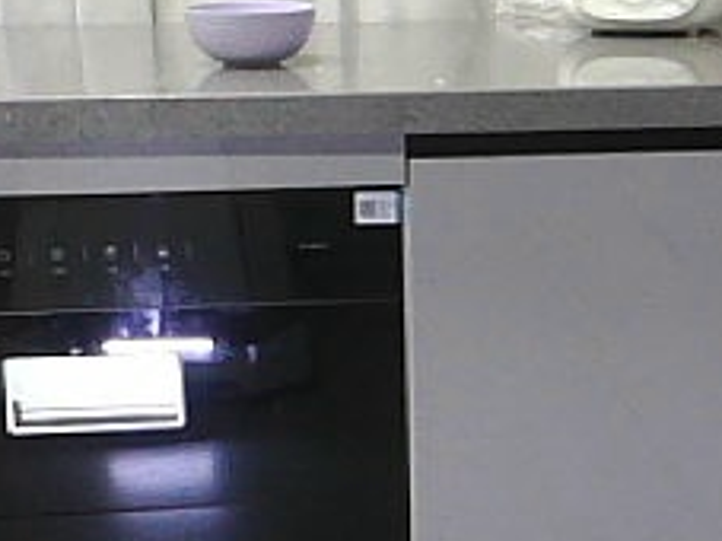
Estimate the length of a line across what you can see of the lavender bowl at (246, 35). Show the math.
Real size ≈ 11.7 cm
Opposite edges: (189, 35), (310, 35)
Size in pixels = 310 - 189 = 121 px
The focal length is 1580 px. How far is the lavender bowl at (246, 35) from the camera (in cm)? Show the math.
Distance = focal length * real size / size in pixels = 1580 * 11.7 / 121 = 152.8 cm
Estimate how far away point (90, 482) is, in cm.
151.9
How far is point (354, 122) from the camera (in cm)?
142.0
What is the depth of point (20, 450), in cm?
150.1
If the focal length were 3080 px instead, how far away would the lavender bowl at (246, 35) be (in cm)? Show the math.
Distance = focal length * real size / size in pixels = 3080 * 11.7 / 121 = 297.8 cm
